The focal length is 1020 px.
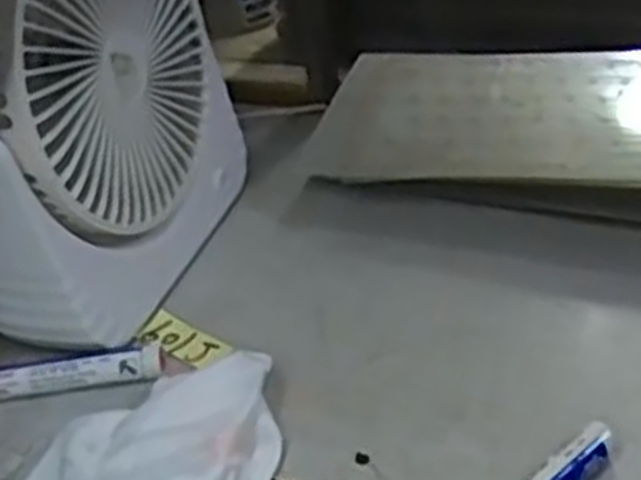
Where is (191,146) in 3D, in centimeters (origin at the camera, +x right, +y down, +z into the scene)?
(-7.3, -5.3, 58.3)

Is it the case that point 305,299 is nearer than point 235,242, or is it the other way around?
point 305,299

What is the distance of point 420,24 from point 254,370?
1.332ft

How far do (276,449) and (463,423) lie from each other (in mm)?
83

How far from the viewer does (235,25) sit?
2.943 feet

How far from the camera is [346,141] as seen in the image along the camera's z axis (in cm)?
61.7

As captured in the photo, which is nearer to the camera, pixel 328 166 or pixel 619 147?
pixel 619 147

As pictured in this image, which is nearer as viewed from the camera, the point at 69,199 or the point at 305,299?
the point at 69,199

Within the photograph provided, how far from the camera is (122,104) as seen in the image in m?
0.527

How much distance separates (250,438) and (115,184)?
0.150 m

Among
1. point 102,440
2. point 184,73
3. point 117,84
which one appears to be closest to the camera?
point 102,440

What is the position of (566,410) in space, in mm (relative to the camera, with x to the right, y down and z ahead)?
(108, 75, 446)

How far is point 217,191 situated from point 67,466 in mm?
213

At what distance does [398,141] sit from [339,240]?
67 millimetres

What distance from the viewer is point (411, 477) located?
17.01 inches

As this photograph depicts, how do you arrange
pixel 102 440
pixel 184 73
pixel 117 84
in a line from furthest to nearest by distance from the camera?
1. pixel 184 73
2. pixel 117 84
3. pixel 102 440

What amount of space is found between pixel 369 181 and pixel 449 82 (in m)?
0.084

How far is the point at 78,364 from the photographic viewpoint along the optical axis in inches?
20.07

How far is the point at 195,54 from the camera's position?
0.591m

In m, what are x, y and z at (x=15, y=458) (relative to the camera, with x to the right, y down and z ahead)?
(-0.141, 0.101, 0.486)

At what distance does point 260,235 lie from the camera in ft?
1.989

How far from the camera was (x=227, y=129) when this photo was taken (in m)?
0.631

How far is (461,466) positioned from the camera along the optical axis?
17.08 inches
